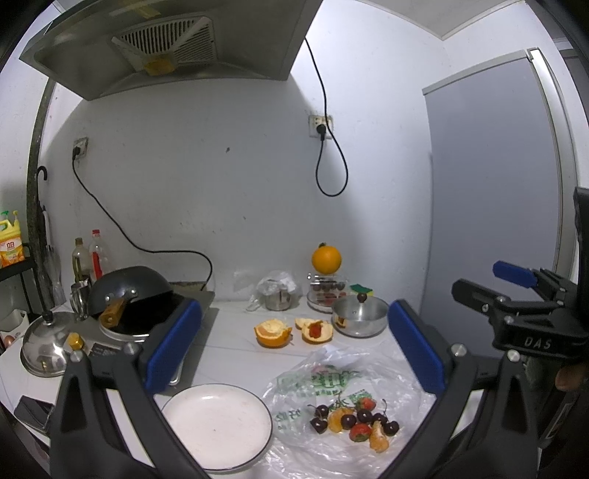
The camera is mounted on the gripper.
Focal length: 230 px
The plate @ column 217, row 424 sits 26 centimeters from the camera.
The white wall @ column 228, row 184 sits 73 centimeters from the camera.
The spot at column 272, row 400 sits 32 centimeters from the camera.
The spot at column 486, row 242 sits 46 centimeters from the camera.
The spot at column 299, row 69 sits 72 centimeters from the camera.
The spot at column 372, row 374 sits 38 centimeters from the camera.
